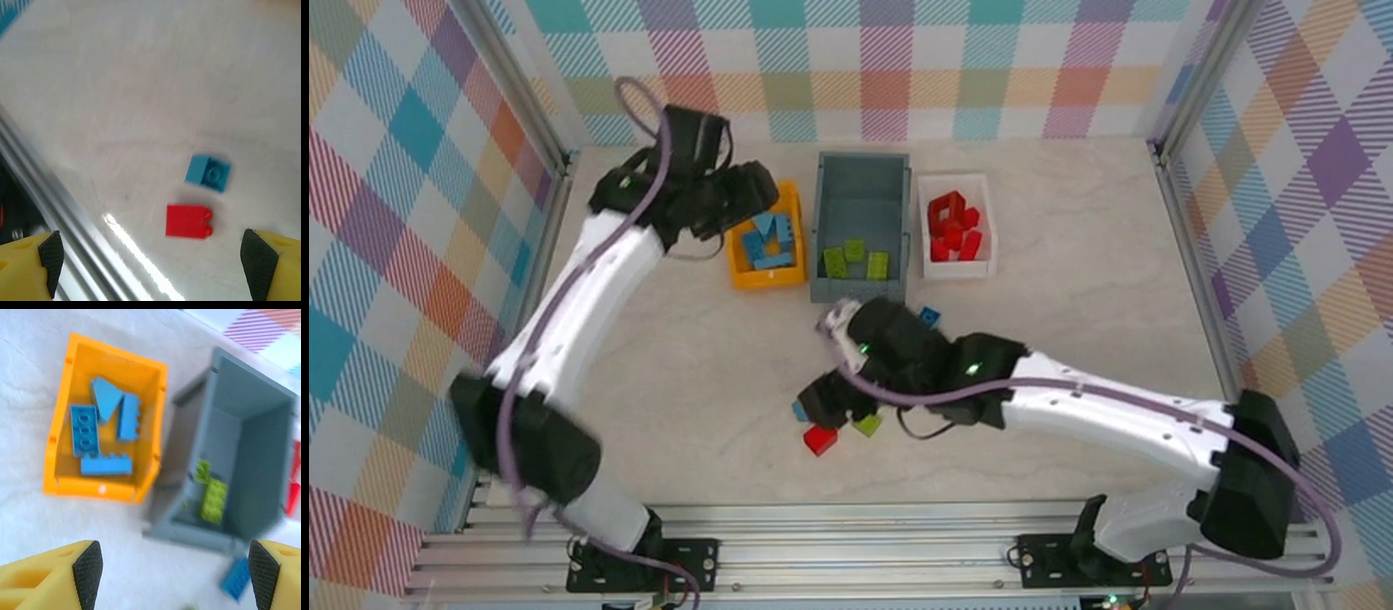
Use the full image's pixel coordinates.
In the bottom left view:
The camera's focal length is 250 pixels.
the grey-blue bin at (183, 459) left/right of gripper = right
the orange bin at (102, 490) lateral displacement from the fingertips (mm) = left by 86
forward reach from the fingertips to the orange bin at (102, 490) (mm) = 183
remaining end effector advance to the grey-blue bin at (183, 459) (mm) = 196
